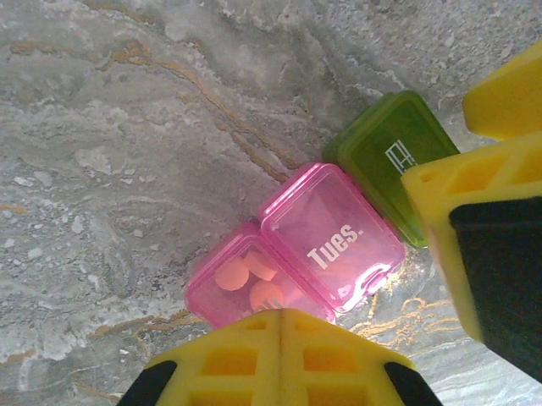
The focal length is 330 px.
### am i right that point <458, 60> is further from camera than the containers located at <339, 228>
Yep

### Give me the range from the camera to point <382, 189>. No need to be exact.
4 inches

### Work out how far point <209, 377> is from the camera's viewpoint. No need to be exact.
2 inches

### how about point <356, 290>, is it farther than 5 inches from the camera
Nope

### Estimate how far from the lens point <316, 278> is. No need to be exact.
4 inches

